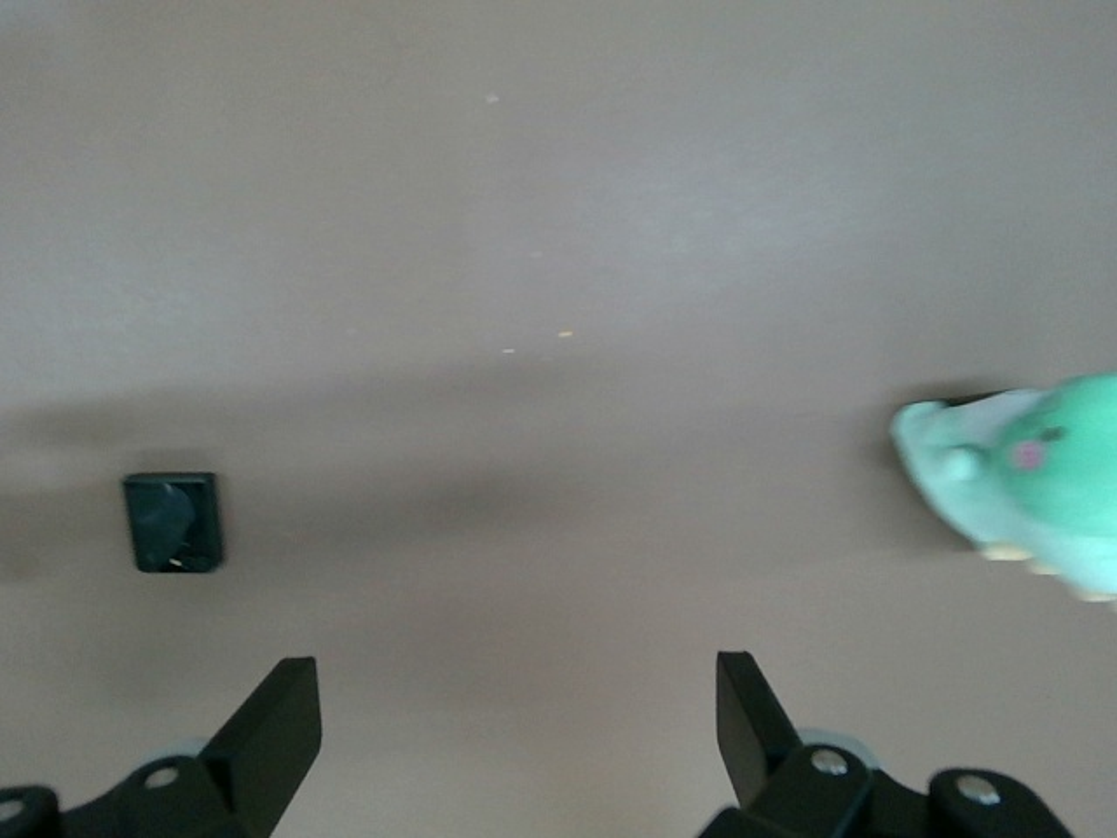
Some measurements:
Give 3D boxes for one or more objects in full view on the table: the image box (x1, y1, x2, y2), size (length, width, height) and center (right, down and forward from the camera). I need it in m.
black square plastic object: [122, 473, 223, 573], [0.085, 0.074, 0.018], [-0.316, 0.084, 0.558] m

